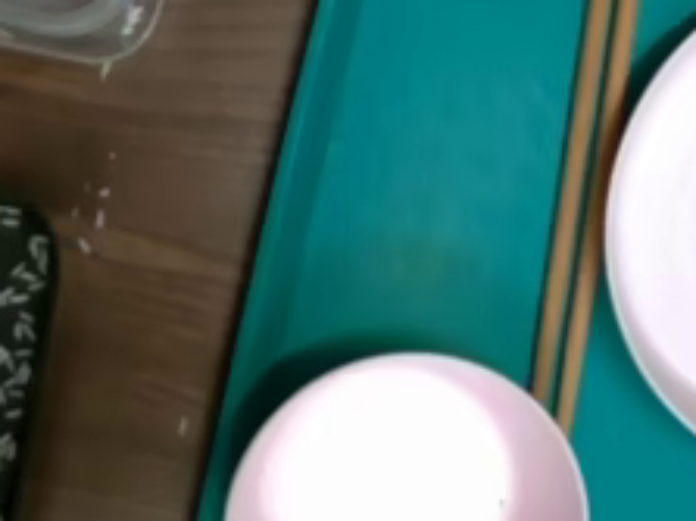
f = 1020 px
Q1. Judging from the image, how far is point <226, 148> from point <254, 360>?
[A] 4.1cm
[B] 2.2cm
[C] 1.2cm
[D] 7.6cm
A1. D

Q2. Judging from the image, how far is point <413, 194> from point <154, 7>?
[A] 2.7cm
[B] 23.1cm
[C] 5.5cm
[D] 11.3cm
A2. D

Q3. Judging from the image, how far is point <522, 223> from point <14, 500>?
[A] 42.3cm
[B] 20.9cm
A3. B

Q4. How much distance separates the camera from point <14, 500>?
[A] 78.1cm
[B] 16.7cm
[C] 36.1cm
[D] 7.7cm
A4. C

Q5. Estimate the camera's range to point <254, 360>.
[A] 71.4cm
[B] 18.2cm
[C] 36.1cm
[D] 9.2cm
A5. C

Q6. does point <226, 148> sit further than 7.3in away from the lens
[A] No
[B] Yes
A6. B

